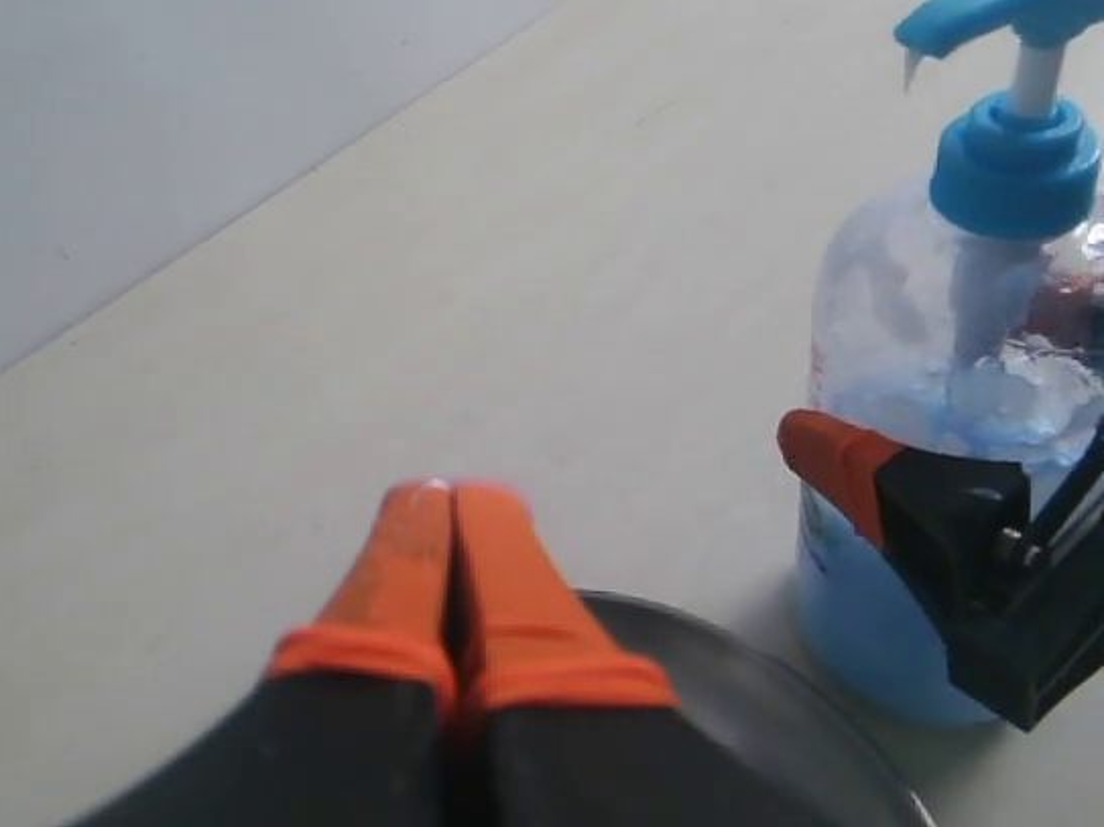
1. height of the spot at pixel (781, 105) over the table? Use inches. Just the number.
0.0
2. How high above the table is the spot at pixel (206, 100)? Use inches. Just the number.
3.3
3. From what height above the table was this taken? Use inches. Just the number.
15.3
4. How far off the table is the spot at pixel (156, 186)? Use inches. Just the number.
2.1
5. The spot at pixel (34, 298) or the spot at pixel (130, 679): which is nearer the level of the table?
spot at pixel (130, 679)
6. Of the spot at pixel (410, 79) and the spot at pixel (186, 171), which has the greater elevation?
spot at pixel (186, 171)
